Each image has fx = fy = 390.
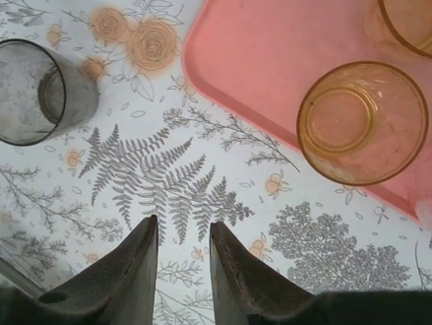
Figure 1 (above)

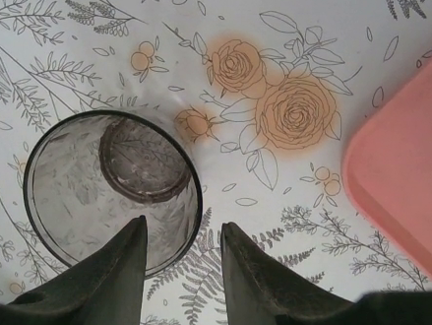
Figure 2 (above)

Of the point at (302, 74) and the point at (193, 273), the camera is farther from the point at (193, 273).
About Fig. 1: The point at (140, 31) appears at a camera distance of thirty-two centimetres.
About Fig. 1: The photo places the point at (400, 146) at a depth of thirty-one centimetres.
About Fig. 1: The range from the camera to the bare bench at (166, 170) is thirty-four centimetres.
